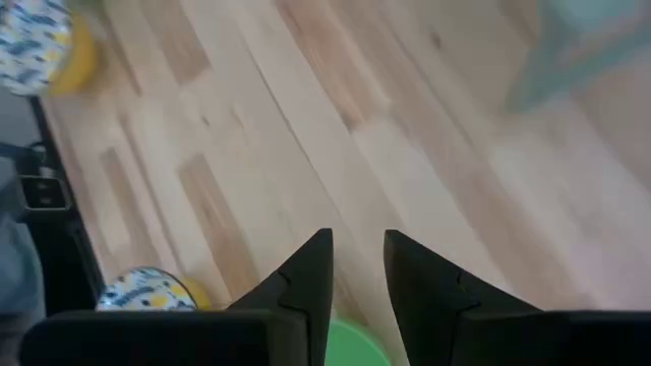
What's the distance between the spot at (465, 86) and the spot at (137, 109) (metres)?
roughly 0.348 metres

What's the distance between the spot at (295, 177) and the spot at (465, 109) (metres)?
roughly 0.157 metres

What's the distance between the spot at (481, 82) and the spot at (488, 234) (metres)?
roughly 0.122 metres

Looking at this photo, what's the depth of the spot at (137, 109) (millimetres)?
I'd estimate 376 millimetres.

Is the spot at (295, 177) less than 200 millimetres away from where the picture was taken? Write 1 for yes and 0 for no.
0

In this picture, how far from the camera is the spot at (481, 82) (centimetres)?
Maybe 26.6 centimetres.

